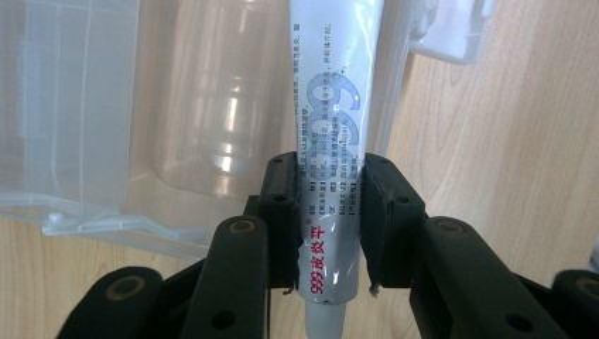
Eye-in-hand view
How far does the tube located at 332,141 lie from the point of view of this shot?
about 3.6 in
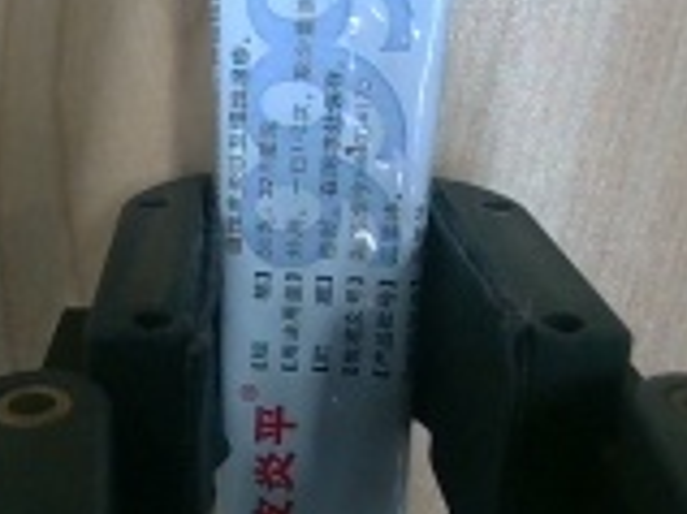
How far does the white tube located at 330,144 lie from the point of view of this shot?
about 3.2 in
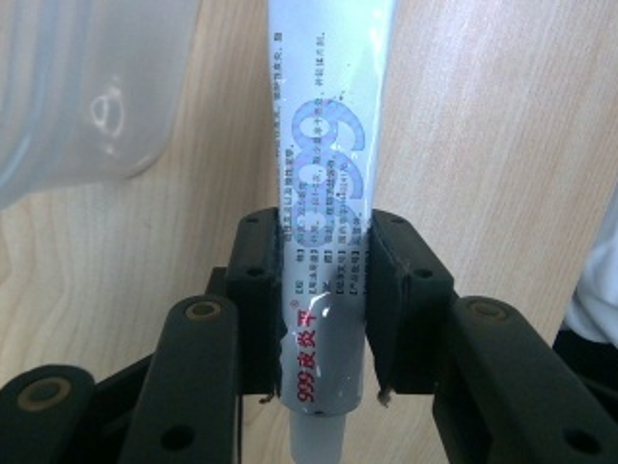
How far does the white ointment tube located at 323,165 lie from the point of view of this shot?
about 3.5 in
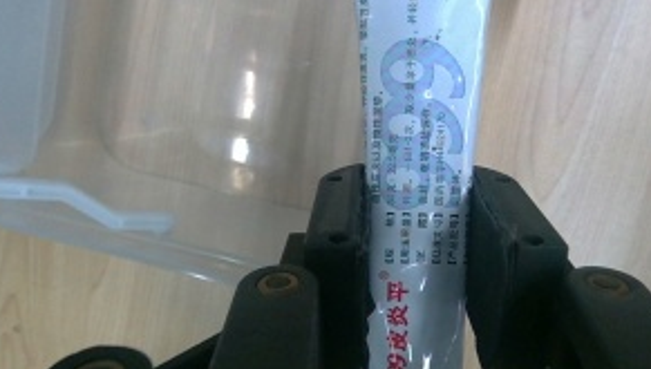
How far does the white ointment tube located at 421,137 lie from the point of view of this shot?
about 3.6 in
